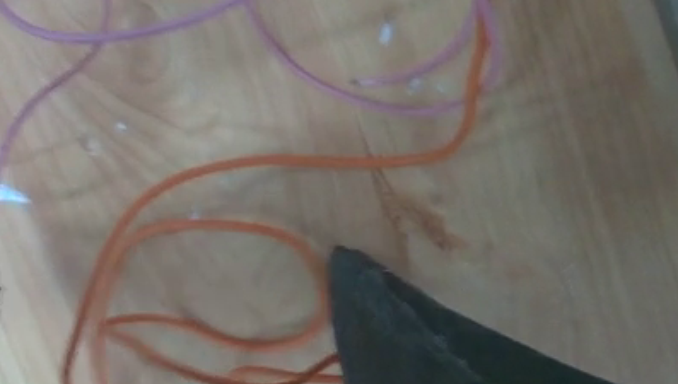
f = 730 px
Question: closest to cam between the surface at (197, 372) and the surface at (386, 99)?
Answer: The surface at (386, 99).

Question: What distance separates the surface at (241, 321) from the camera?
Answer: 0.161 m.

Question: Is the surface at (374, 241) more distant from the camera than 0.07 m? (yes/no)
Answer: Yes.

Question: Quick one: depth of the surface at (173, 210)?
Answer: 0.153 m.

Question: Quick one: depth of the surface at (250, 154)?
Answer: 0.148 m.

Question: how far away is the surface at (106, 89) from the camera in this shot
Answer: 0.145 m.

